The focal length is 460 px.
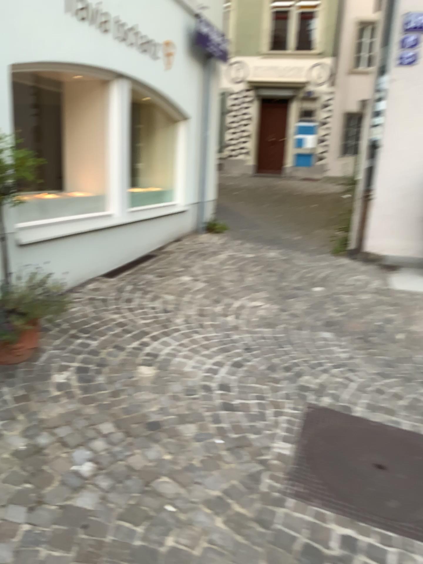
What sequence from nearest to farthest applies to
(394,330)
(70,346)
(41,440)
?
(41,440) < (70,346) < (394,330)

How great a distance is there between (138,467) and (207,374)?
92cm

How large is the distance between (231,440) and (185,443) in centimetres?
23

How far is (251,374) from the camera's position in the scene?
2.96 meters

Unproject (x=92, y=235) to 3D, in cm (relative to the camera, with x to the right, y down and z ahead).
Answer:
(-111, -41, 428)

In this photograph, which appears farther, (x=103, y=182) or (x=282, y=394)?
(x=103, y=182)

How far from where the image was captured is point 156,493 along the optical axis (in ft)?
6.33

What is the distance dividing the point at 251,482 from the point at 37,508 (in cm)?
88

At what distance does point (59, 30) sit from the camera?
3443 mm

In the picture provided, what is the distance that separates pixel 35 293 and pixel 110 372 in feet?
2.13

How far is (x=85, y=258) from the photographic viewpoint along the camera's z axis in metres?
4.20

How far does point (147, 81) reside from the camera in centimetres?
477

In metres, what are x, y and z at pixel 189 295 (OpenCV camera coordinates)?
(-0.21, 0.13, 4.18)

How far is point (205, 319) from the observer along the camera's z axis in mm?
3719

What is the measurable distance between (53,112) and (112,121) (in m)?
0.55

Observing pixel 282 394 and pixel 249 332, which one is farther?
pixel 249 332

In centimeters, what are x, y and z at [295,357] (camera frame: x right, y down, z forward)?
(58, 54, 326)

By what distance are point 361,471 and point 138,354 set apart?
1.52 metres

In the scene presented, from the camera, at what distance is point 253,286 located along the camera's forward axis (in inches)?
179

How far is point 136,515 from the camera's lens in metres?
1.81

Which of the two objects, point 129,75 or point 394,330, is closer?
point 394,330

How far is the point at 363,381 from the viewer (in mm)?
3047

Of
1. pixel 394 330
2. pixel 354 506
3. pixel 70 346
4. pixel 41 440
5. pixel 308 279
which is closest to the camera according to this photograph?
pixel 354 506
